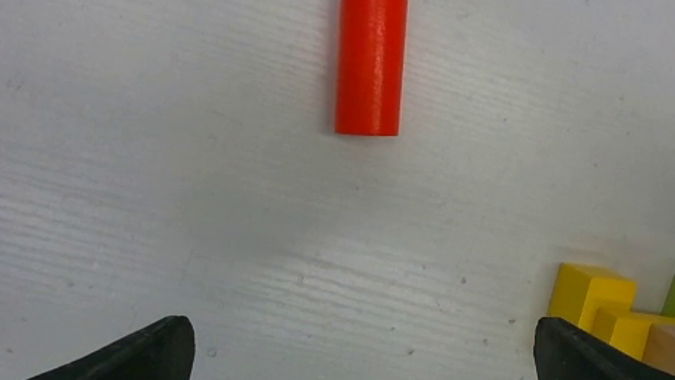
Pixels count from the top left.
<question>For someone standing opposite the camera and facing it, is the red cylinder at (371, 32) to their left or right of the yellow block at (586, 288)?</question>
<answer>right</answer>
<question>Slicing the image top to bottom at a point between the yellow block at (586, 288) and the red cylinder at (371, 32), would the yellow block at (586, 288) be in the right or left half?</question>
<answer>right</answer>
